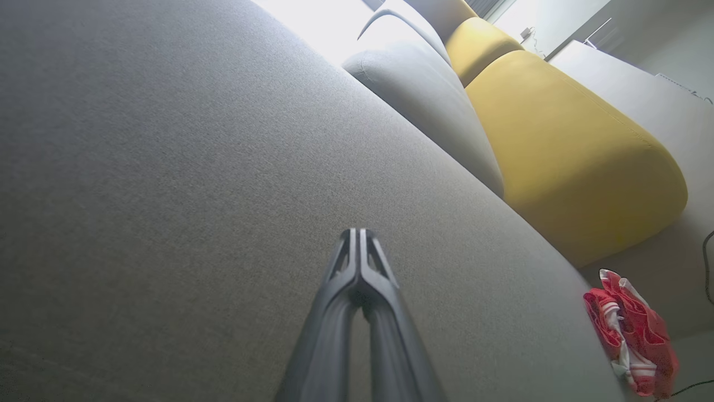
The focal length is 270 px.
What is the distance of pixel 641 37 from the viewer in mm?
1312

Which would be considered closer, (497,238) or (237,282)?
(237,282)

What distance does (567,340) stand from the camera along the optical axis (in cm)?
34.2

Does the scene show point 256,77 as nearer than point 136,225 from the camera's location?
No

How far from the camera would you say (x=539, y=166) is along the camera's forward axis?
75.4 cm

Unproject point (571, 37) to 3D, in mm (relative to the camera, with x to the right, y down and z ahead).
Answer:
(1174, -836, 1417)

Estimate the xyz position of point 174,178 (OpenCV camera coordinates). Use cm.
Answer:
(-11.2, -0.8, 16.6)

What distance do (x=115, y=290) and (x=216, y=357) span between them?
2.34 inches

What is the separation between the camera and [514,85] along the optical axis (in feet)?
3.543

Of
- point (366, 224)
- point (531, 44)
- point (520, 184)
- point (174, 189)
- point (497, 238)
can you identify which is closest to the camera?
point (174, 189)

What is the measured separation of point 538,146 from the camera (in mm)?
799

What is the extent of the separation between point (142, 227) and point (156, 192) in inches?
0.89

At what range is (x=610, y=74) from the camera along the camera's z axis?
1.103 metres

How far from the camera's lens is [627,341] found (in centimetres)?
41.4

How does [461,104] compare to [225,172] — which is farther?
[461,104]

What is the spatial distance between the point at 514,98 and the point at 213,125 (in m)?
1.133

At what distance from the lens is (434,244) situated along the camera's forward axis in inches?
11.04

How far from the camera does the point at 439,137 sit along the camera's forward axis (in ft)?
2.249

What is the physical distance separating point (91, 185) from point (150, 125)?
0.056 metres

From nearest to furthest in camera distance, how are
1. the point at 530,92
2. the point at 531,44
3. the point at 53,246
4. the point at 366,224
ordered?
the point at 53,246 < the point at 366,224 < the point at 530,92 < the point at 531,44

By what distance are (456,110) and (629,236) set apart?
569mm

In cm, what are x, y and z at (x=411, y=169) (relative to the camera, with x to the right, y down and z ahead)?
(7.1, -2.8, 34.4)

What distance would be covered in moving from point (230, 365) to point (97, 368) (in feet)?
0.189
